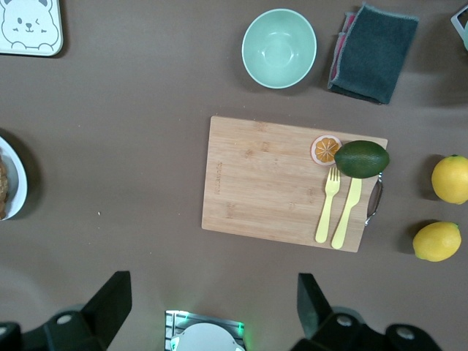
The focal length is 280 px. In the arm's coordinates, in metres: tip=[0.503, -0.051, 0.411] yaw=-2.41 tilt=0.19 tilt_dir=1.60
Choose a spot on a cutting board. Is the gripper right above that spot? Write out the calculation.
Cutting board: pixel (265, 183)
Where the gripper would land: (252, 155)
Error right in the image ≈ 0.026 m
Error up in the image ≈ -0.055 m
Image right, in the arm's axes = (cos(yaw), sin(yaw)) = (cos(-2.41), sin(-2.41)) = (-0.744, -0.668)
Image up, in the arm's axes = (-sin(yaw), cos(yaw)) = (0.668, -0.744)
Move = error right * image right + error up * image up = 0.026 * (-0.744, -0.668) + (-0.055) * (0.668, -0.744) = (-0.056, 0.024) m
Goal = tip + move = (0.503, -0.051) + (-0.056, 0.024) = (0.447, -0.027) m
Distance to move = sqrt((-0.056)^2 + 0.024^2) = 0.061 m
Lined up (within 0.02 m)? 0.061 >= 0.02, so no
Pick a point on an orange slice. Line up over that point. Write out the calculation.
Orange slice: pixel (324, 149)
Where the gripper would land: (252, 155)
Error right in the image ≈ 0.132 m
Error up in the image ≈ 0.014 m
Image right, in the arm's axes = (cos(yaw), sin(yaw)) = (cos(-2.41), sin(-2.41)) = (-0.744, -0.668)
Image up, in the arm's axes = (-sin(yaw), cos(yaw)) = (0.668, -0.744)
Move = error right * image right + error up * image up = 0.132 * (-0.744, -0.668) + 0.014 * (0.668, -0.744) = (-0.089, -0.099) m
Goal = tip + move = (0.503, -0.051) + (-0.089, -0.099) = (0.414, -0.150) m
Distance to move = sqrt((-0.089)^2 + (-0.099)^2) = 0.133 m
Lined up already (within 0.02 m)? 0.133 >= 0.02, so no
